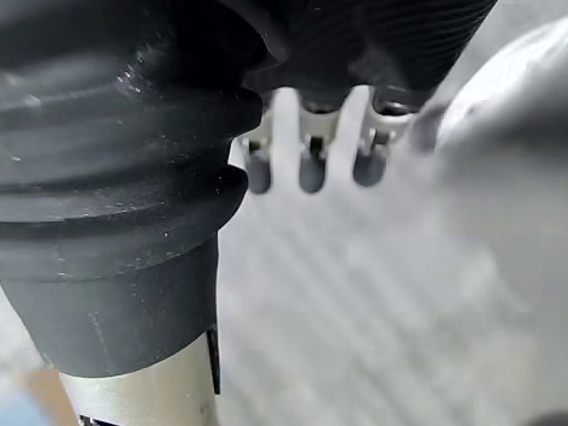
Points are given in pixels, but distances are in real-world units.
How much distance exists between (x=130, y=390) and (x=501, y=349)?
2.307ft

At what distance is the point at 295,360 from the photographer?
706mm

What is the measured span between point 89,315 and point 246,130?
4.6 cm

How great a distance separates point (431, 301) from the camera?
0.62 m

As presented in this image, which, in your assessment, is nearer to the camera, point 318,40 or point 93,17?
point 93,17

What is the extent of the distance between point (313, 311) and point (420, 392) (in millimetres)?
244

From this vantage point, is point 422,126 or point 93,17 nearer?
point 93,17

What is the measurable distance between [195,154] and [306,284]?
617 millimetres

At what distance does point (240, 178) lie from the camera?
3.13 inches

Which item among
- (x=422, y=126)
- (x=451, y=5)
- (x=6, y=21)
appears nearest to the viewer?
(x=6, y=21)

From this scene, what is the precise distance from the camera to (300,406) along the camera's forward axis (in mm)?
730

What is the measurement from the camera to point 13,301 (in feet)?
0.22

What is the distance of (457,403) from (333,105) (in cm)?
69.8

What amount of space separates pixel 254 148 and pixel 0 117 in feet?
0.40

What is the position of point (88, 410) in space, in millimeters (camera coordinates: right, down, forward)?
(-41, 42, 72)

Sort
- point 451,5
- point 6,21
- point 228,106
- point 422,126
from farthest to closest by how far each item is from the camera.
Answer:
point 422,126 > point 451,5 > point 228,106 > point 6,21

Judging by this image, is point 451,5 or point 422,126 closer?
point 451,5

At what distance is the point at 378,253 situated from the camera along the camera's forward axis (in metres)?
0.62

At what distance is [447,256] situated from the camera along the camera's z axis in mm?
602

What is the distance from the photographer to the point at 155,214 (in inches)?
2.41

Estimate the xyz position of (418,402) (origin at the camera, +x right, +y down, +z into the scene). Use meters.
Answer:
(0.247, 0.351, 0.675)

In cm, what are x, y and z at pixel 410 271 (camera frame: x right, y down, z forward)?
(21.1, 9.9, 62.0)

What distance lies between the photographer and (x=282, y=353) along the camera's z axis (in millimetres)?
708
